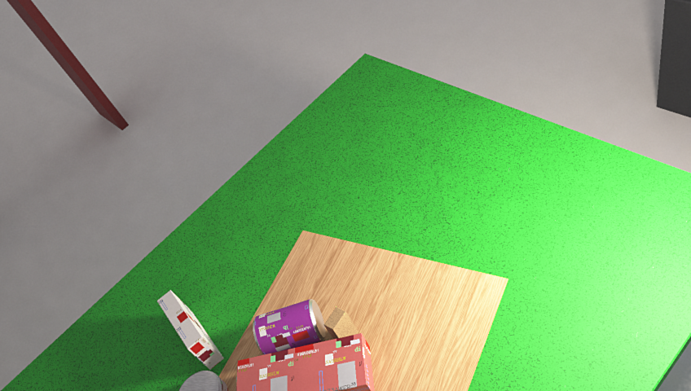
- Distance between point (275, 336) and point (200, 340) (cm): 14
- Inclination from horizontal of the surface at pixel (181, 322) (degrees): 0
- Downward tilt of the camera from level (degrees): 47
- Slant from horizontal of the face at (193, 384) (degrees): 0
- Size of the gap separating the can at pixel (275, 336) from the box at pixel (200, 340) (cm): 9
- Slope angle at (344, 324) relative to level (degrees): 90
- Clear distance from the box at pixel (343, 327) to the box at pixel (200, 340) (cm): 22
